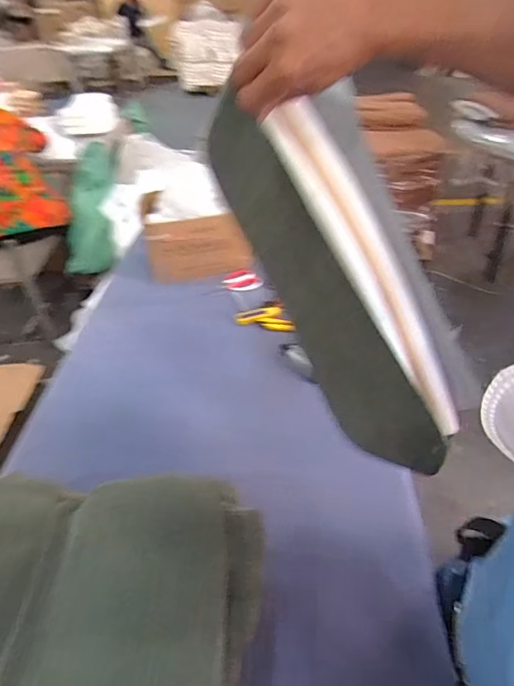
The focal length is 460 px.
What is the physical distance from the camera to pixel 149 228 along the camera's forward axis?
1323 mm

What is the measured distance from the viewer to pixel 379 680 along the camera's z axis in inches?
23.09

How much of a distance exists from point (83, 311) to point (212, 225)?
148.7 cm

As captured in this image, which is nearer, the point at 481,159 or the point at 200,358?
the point at 200,358

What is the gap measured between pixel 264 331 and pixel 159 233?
43.9cm

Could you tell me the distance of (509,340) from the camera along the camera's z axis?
2265mm

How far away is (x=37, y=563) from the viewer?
0.572m

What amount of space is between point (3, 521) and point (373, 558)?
54.4cm

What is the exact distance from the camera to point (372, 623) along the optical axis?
0.635 meters

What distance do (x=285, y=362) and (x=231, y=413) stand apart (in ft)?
0.587

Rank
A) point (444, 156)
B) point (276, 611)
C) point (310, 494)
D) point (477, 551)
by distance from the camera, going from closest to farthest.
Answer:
point (477, 551), point (276, 611), point (310, 494), point (444, 156)

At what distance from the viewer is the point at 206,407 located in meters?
1.027

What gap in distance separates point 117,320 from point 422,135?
1.957 m

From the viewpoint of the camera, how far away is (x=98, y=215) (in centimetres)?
253.4

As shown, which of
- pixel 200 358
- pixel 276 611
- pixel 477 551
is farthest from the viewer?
pixel 200 358

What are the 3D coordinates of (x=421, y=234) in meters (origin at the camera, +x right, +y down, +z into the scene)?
(0.982, -0.647, 2.760)

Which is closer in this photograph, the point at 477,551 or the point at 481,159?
the point at 477,551

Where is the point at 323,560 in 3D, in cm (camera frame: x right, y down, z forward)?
(10.5, 34.4, 73.1)

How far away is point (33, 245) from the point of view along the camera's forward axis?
2.364 meters

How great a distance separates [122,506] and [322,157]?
49.0cm

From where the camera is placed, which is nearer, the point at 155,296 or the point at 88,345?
the point at 88,345

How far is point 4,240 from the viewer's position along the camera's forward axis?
233.7 cm

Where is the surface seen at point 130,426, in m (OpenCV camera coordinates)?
(-0.268, 0.176, 0.981)
